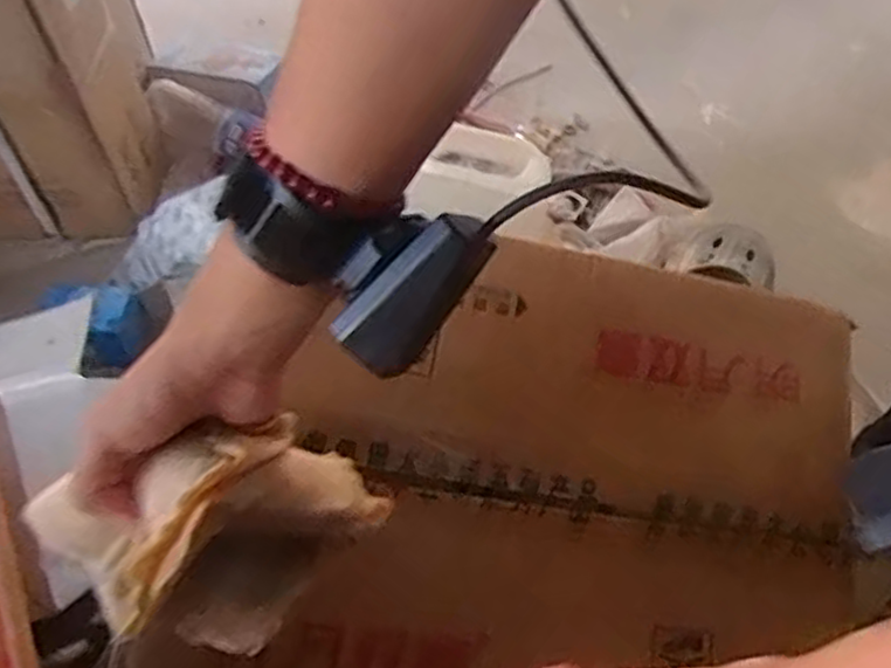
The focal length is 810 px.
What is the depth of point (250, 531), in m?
0.325
